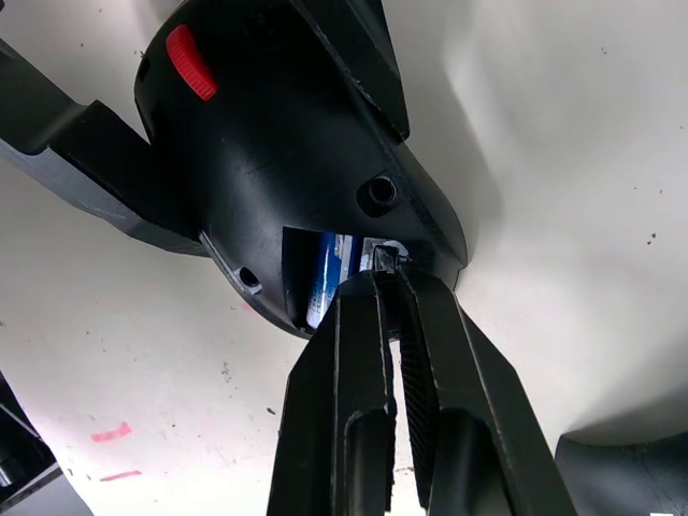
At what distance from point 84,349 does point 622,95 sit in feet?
0.654

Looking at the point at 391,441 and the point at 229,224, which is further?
the point at 229,224

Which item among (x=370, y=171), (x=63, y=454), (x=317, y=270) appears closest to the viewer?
(x=370, y=171)

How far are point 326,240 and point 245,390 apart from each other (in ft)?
0.257

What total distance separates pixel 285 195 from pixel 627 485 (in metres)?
0.123

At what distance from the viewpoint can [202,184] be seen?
10.2 centimetres

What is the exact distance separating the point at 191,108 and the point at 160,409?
124 millimetres

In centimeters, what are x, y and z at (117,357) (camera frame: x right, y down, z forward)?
(-8.8, 4.1, 16.3)

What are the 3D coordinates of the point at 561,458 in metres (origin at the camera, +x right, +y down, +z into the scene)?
(0.070, 0.065, 0.129)

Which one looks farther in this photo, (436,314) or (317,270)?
(317,270)

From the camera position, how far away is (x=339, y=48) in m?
0.083

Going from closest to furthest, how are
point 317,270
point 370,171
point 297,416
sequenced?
point 297,416 → point 370,171 → point 317,270

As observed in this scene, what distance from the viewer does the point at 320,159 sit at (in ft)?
0.293

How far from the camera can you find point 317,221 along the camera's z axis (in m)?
0.091

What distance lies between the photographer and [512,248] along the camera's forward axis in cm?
11.7

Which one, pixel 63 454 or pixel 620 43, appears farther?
pixel 63 454

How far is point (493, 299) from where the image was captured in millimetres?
122

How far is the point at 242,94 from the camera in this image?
93 mm

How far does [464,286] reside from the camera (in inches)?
4.84

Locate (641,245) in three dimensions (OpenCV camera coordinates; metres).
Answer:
(0.080, -0.002, 0.109)

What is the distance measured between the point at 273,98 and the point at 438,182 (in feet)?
0.164

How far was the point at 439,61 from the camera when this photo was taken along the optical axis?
4.19 inches

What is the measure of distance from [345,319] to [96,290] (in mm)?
117
